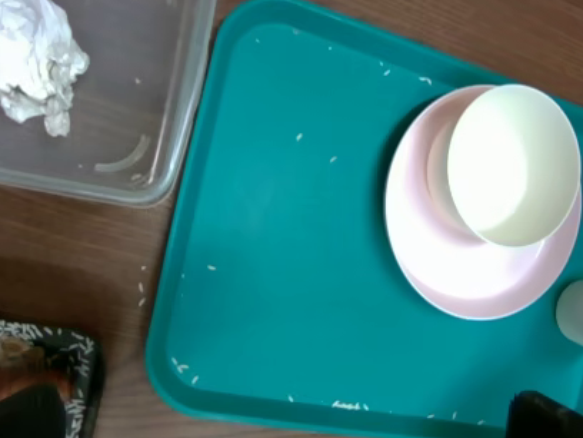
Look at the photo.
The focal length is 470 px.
<question>Move the jaws to point at the white tissue: how far each way, in cm? No need to be exact. Return JSON. Positive means right and up.</question>
<answer>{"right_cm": -15, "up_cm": 5}</answer>
<question>How far ahead, along the approach direction, is the bowl @ (512, 148) from the gripper fingers, in cm? No need to be exact. Return JSON.</question>
<answer>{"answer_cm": 31}</answer>
<question>how much further does the gripper need to advance to be level with the white tissue
Use cm. No need to be exact. Return JSON.</question>
<answer>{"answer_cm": 20}</answer>
<question>What's the horizontal offset of the bowl @ (512, 148) from the tool tip in this view, in cm? No need to be exact. Return JSON. Use signs: + is right.</question>
<answer>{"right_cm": 19}</answer>
